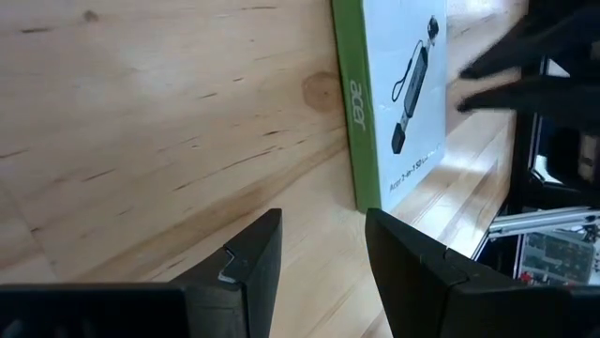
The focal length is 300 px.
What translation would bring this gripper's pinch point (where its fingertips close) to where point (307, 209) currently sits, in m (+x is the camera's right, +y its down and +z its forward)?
(-0.007, -0.002, 0.029)

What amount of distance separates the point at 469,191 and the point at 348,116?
0.24 m

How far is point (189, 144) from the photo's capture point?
93 mm

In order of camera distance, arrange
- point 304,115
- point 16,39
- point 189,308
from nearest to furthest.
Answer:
1. point 189,308
2. point 16,39
3. point 304,115

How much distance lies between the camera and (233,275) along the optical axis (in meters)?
0.06

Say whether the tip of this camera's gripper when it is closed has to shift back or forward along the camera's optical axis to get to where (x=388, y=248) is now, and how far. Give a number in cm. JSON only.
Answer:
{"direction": "back", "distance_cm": 2.3}

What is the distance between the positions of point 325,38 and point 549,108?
0.14m

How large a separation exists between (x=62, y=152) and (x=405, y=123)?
0.464 feet

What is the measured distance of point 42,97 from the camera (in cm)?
6.7

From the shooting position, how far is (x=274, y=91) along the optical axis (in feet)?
0.37

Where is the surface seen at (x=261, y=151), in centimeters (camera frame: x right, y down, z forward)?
(-1.5, -0.8, 11.4)

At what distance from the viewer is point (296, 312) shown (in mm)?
144

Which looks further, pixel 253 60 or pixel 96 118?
pixel 253 60

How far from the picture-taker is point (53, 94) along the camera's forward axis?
0.07 meters

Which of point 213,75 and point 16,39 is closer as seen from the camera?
point 16,39

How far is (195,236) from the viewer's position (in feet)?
0.33

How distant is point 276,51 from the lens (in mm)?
112

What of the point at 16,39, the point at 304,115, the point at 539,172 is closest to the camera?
the point at 16,39

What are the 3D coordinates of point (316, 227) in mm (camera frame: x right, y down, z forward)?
(7, 26, 145)

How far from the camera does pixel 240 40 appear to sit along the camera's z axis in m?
0.10

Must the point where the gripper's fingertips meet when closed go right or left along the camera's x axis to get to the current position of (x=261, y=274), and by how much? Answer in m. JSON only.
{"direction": "left", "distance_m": 0.019}

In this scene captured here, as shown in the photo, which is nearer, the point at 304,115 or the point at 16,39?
the point at 16,39

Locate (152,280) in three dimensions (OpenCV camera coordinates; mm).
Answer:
(-45, 33, 91)

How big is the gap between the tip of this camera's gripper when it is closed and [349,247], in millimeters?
66

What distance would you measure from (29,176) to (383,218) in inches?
3.63

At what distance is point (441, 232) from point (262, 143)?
22.6 cm

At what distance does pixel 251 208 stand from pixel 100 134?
55 millimetres
